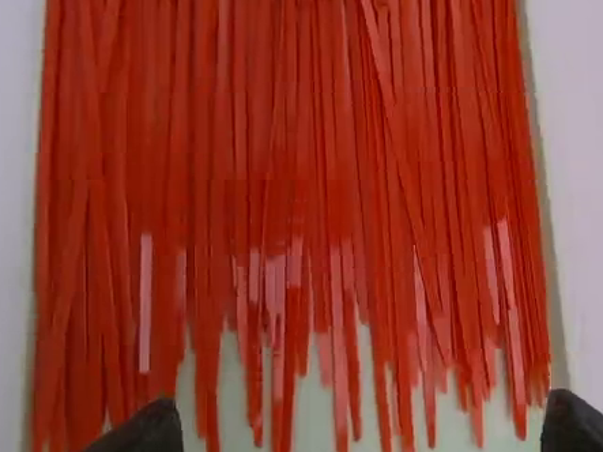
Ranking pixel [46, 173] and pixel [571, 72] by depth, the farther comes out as pixel [571, 72].
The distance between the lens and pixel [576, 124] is 12.1 inches.
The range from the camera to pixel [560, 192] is 11.7 inches.
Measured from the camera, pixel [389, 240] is 10.8 inches away.
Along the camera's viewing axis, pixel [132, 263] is 10.3 inches out.
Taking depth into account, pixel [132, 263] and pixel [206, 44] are 4.6 inches apart.
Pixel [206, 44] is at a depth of 11.1 inches.
